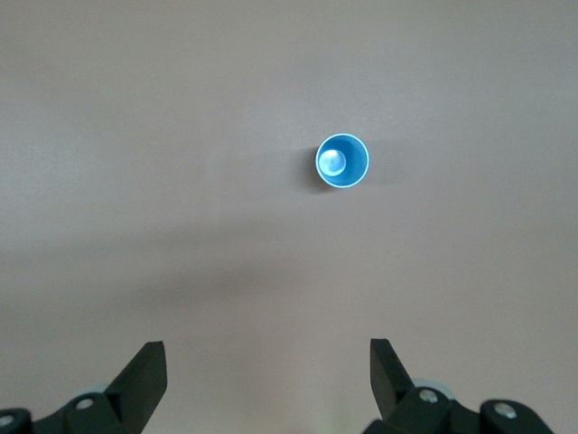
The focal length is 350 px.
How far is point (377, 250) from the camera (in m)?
0.639
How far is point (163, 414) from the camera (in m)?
0.676
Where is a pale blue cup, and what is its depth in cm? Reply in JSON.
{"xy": [341, 158], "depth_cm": 59.6}
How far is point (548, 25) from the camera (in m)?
0.590
